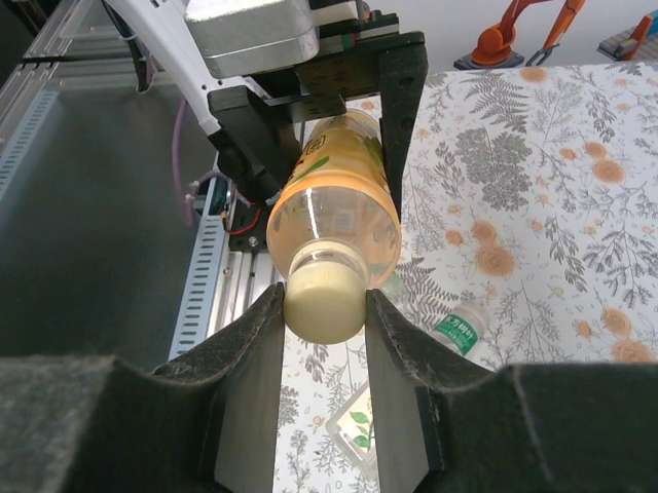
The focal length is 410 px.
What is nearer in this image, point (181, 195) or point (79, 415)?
point (79, 415)

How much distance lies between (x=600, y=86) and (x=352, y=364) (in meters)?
0.589

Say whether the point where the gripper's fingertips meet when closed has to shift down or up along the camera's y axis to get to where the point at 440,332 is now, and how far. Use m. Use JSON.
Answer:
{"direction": "down", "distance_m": 0.071}

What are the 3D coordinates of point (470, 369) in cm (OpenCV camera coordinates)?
(2.6, 2.4, 7.7)

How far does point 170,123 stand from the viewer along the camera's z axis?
2.240ft

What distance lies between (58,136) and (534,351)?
2.631ft

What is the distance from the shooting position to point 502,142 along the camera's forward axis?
1.950 ft

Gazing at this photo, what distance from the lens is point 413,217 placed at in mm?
541

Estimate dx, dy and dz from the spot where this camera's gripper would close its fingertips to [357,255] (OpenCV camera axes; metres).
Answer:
(0.012, -0.015, 0.007)

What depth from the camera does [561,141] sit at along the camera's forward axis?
58.5 centimetres

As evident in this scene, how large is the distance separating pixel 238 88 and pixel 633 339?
479mm

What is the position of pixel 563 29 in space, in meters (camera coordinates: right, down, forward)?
(0.398, -0.369, 0.685)

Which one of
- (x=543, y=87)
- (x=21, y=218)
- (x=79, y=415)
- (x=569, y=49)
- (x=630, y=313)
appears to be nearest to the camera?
(x=79, y=415)

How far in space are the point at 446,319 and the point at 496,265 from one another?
118 millimetres

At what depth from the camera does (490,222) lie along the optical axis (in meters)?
0.526

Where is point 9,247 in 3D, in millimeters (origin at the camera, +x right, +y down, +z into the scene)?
(-466, 3, 580)

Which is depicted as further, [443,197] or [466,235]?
[443,197]

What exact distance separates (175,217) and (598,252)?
0.560m

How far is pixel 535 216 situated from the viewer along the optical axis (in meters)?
0.525

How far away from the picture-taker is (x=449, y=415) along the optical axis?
0.050 metres

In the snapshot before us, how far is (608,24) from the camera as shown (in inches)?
26.67

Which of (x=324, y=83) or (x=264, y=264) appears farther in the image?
(x=264, y=264)

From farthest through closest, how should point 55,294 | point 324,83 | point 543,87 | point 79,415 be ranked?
point 543,87
point 55,294
point 324,83
point 79,415

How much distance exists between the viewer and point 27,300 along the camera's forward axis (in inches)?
20.91

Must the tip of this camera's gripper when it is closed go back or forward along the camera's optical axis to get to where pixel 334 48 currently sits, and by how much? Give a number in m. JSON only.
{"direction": "forward", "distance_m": 0.030}

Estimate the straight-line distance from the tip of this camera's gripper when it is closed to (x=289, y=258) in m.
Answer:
0.035

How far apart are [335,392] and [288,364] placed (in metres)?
0.062
